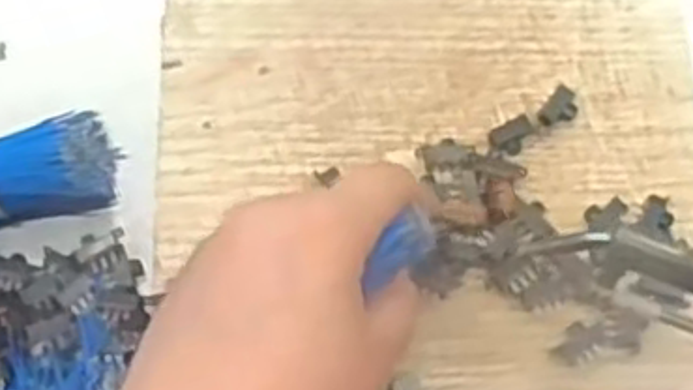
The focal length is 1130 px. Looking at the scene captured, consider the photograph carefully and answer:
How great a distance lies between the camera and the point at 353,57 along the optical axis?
454mm

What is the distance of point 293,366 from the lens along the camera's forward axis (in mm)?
319

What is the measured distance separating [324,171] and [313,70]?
4.5 cm

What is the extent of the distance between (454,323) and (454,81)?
10.1 cm

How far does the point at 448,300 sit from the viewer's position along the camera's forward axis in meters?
0.413

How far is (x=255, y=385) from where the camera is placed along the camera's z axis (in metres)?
0.312

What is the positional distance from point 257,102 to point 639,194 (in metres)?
0.151

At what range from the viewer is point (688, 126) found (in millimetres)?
446

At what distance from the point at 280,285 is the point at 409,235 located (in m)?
0.050

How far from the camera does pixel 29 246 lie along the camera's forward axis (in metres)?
0.437

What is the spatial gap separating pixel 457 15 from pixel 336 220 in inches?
5.97

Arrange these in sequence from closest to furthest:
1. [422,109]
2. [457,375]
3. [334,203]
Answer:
[334,203], [457,375], [422,109]

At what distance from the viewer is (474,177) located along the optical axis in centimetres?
43.2

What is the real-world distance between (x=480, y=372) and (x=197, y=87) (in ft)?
0.515

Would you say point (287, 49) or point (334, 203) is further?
point (287, 49)

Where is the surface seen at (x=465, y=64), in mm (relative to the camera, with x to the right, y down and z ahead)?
(47, -52, 455)

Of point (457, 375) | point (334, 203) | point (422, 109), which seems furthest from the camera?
point (422, 109)

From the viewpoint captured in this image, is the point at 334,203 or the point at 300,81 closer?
the point at 334,203

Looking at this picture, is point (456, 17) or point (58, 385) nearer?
point (58, 385)

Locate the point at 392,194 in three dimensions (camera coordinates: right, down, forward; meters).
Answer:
(0.015, 0.000, 0.371)

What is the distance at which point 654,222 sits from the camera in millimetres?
424

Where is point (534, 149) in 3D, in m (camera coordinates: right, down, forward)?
(0.073, -0.018, 0.439)

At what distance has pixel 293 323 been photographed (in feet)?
1.053
